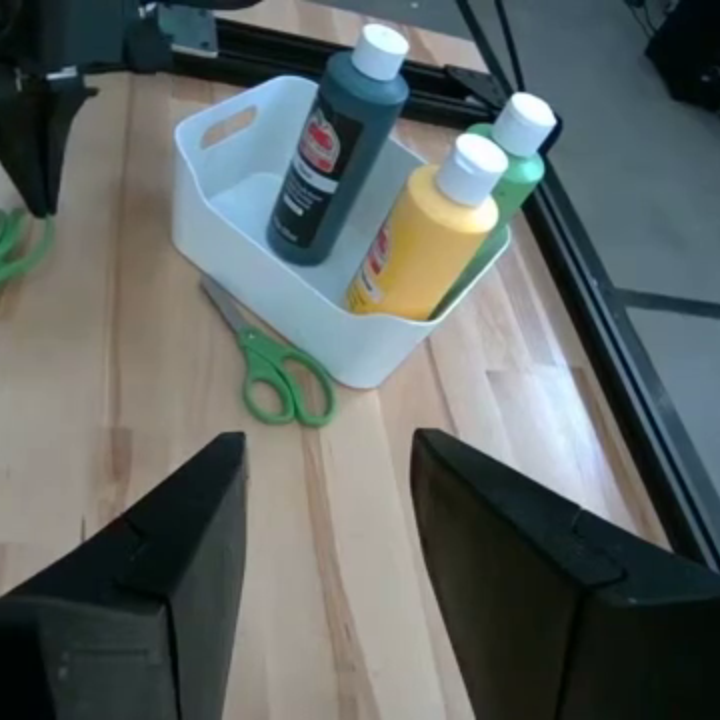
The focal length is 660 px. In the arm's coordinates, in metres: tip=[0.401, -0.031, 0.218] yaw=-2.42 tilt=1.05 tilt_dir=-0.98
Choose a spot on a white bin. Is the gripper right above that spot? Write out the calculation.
White bin: pixel (243, 171)
Going straight down, the gripper lands: below the image
Gap right in the image ~ 0.004 m
Gap up in the image ~ 0.355 m
Image right, in the arm's axes = (cos(yaw), sin(yaw)) = (cos(-2.42), sin(-2.42)) = (-0.751, -0.661)
Image up, in the arm's axes = (-sin(yaw), cos(yaw)) = (0.661, -0.751)
Move = gap right * image right + gap up * image up = 0.004 * (-0.751, -0.661) + 0.355 * (0.661, -0.751) = (0.232, -0.269) m
Goal = tip + move = (0.401, -0.031) + (0.232, -0.269) = (0.633, -0.300) m
Length of the move = sqrt(0.232**2 + (-0.269)**2) = 0.355 m
Lined up (within 0.02 m)? 0.355 >= 0.02, so no
